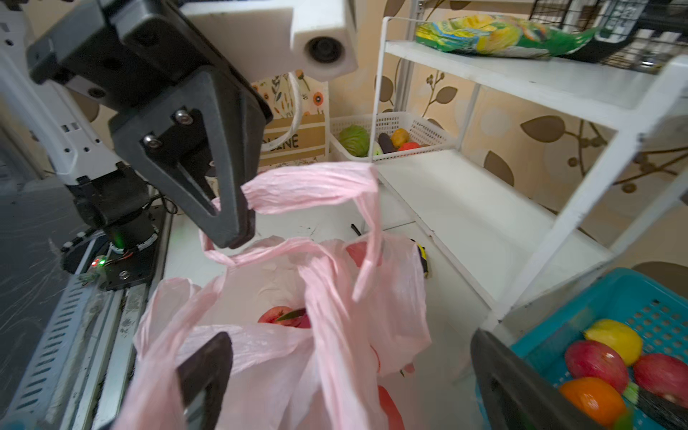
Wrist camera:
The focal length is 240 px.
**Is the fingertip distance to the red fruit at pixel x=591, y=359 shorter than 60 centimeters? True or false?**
True.

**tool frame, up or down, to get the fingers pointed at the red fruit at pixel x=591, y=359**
Down.

